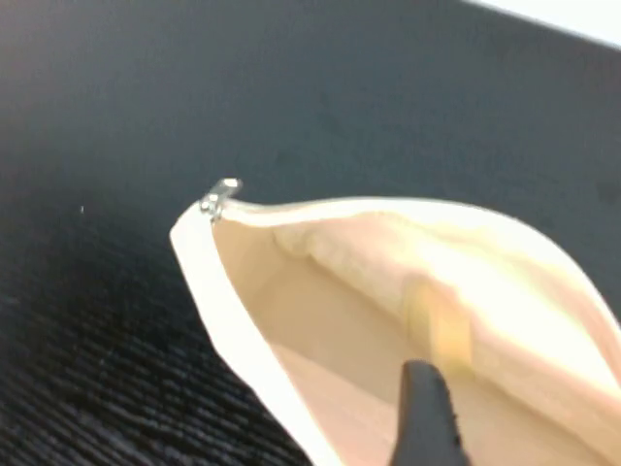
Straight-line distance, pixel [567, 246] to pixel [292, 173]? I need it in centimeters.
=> 14.2 centimeters
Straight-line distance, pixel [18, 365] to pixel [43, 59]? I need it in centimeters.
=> 19.3 centimeters
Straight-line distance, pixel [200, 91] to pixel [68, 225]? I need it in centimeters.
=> 10.7 centimeters
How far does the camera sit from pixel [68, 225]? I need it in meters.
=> 0.320 meters
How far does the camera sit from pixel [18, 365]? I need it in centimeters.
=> 29.0 centimeters
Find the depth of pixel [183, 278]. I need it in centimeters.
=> 30.0 centimeters
